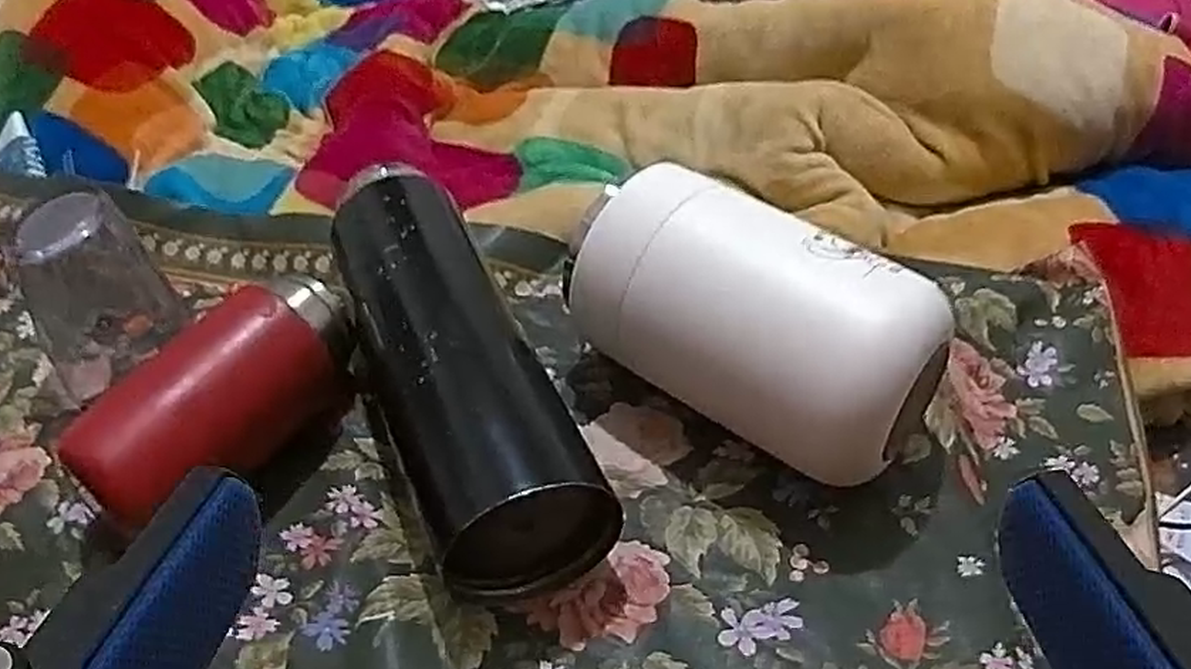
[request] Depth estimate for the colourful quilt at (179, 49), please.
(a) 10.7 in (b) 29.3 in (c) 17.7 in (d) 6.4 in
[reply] (b) 29.3 in
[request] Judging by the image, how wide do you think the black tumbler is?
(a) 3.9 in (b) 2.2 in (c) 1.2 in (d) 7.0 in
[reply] (b) 2.2 in
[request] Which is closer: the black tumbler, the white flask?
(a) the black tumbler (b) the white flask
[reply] (a) the black tumbler
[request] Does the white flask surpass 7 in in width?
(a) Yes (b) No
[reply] (b) No
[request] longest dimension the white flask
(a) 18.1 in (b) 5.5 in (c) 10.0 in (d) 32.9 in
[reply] (b) 5.5 in
